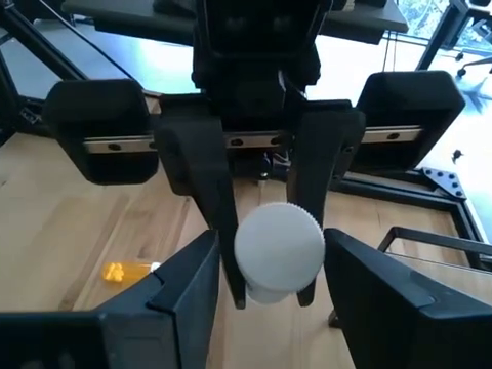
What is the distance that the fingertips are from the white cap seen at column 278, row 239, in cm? 1.1 cm
